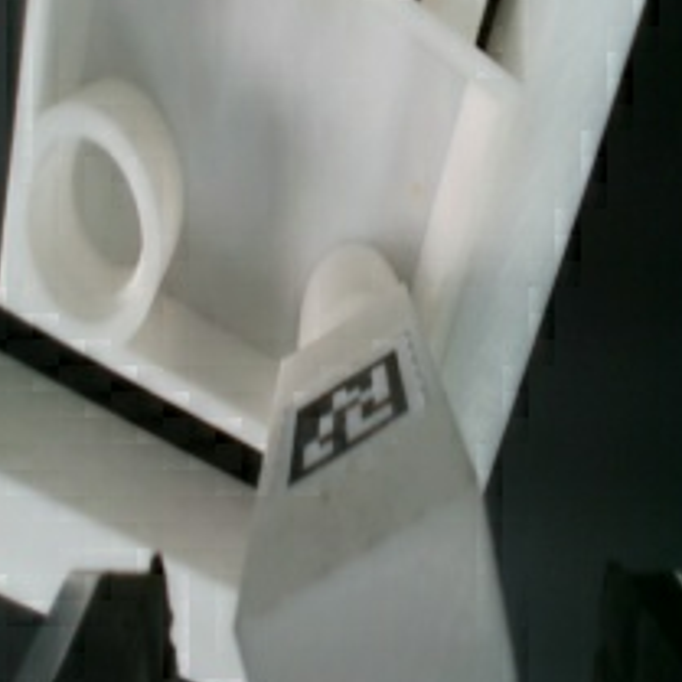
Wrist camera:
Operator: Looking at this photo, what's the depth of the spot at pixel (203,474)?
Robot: 15.8 cm
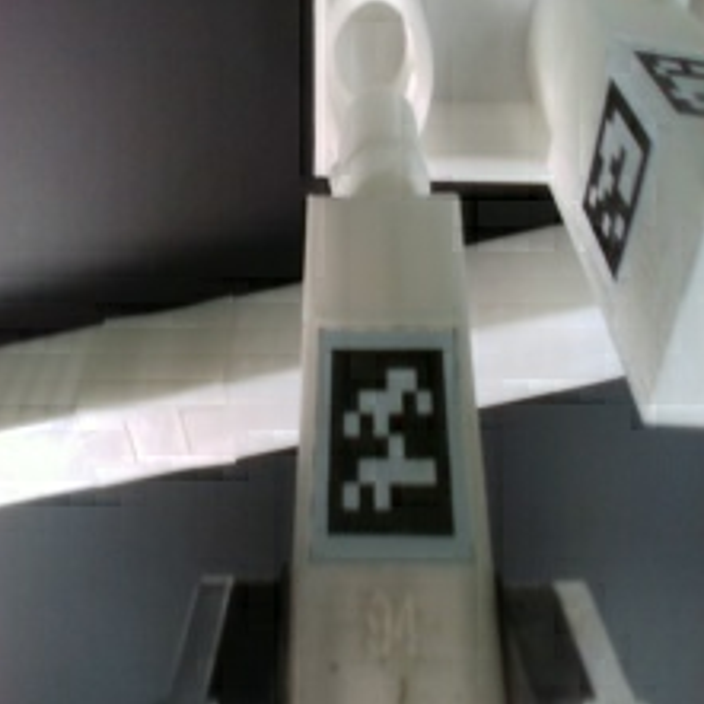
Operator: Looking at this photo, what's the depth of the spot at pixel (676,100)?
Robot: 11.0 cm
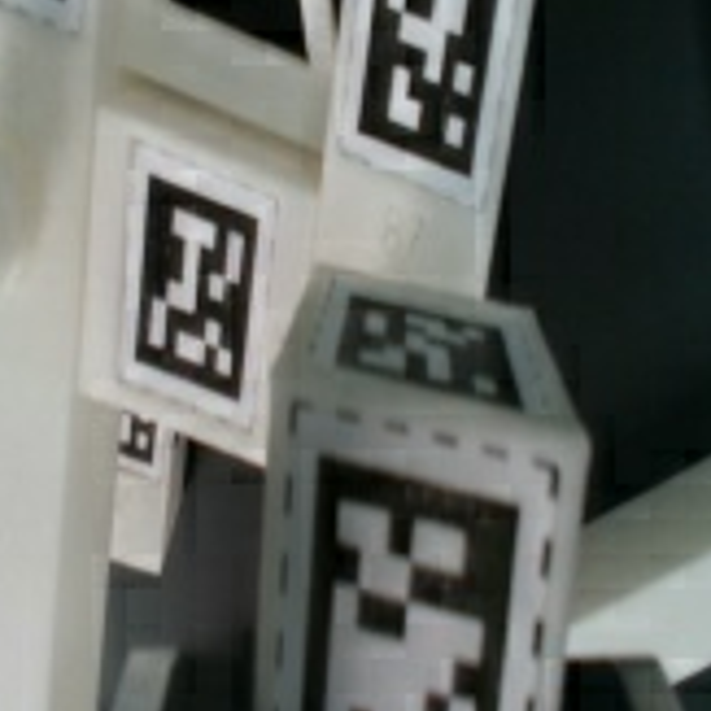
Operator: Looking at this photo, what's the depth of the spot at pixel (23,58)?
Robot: 12.0 cm
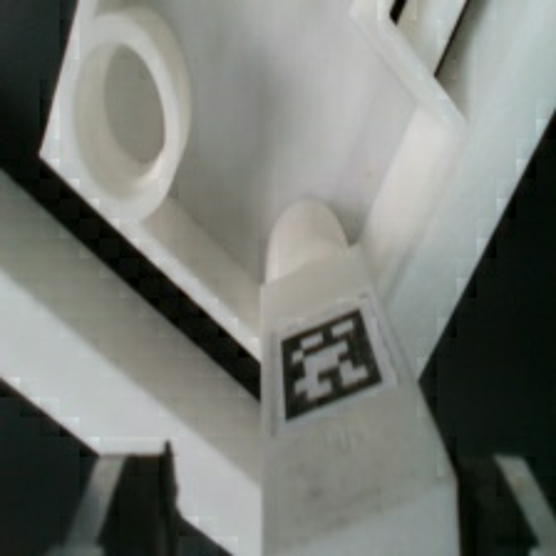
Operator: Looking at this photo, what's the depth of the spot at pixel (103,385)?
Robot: 12.7 cm
